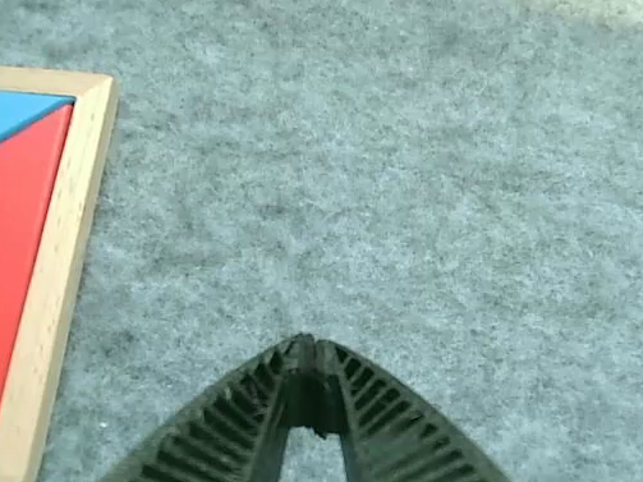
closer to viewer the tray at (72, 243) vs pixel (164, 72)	tray at (72, 243)
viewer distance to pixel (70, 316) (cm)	16.4
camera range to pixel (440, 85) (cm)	20.9
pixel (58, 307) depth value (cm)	15.8
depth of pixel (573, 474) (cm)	15.9
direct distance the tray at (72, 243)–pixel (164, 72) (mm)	71
